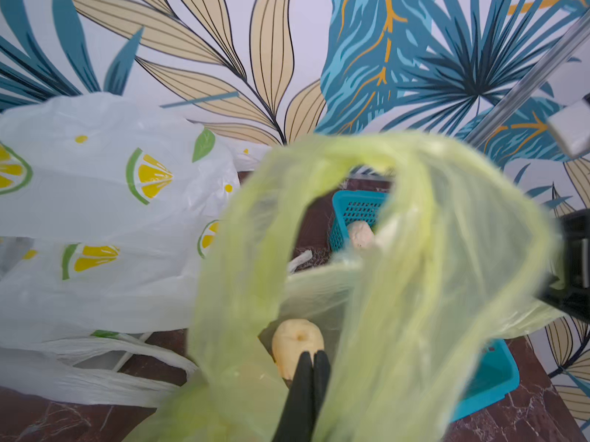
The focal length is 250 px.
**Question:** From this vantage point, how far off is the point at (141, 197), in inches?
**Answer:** Roughly 13.1 in.

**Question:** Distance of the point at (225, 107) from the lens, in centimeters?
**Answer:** Roughly 48.7 cm.

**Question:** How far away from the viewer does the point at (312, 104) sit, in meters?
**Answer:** Roughly 0.523 m.

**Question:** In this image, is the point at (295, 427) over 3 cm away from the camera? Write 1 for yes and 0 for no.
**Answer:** 1

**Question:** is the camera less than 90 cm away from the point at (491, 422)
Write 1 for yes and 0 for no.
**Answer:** 1

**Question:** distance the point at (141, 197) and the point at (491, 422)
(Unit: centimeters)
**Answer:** Roughly 68.0 cm.

